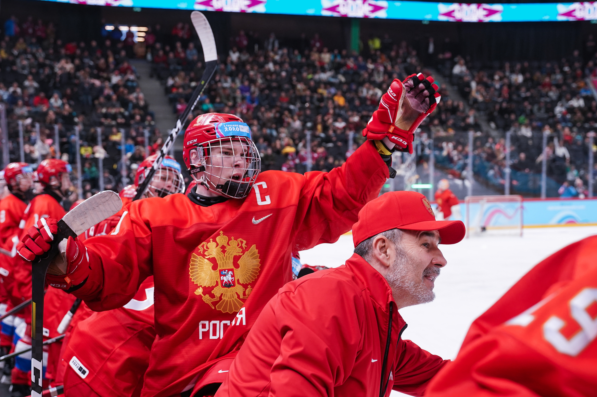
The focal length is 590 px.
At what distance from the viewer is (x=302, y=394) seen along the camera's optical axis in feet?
3.49

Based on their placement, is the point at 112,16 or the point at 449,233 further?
the point at 112,16

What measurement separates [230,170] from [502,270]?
6210 mm

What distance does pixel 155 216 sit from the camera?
1.96m

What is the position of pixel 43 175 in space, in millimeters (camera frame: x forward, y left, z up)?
(4208, 1811, 162)

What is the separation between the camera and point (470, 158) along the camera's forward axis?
1236 centimetres

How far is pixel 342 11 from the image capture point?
20846 mm

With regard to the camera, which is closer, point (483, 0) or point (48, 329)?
point (48, 329)

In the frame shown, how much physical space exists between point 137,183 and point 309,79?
1560 cm

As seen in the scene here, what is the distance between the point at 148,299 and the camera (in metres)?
2.51

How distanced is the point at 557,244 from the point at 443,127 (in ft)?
25.5

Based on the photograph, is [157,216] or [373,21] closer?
[157,216]

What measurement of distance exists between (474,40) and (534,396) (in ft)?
78.8

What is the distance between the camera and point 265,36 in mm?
21771

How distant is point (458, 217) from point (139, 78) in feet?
37.3

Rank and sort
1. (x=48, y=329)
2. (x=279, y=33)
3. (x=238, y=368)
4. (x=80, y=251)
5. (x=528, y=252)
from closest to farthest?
(x=238, y=368), (x=80, y=251), (x=48, y=329), (x=528, y=252), (x=279, y=33)

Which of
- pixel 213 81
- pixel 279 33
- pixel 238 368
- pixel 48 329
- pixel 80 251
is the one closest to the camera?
pixel 238 368

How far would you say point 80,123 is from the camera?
13458mm

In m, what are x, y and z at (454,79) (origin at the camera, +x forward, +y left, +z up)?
(21.05, -5.57, 4.28)

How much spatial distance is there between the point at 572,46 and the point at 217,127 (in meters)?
24.1

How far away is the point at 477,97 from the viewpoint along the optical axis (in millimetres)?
19772

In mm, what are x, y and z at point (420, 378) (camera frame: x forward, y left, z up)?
(1690, -354, -521)

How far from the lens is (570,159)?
1301cm
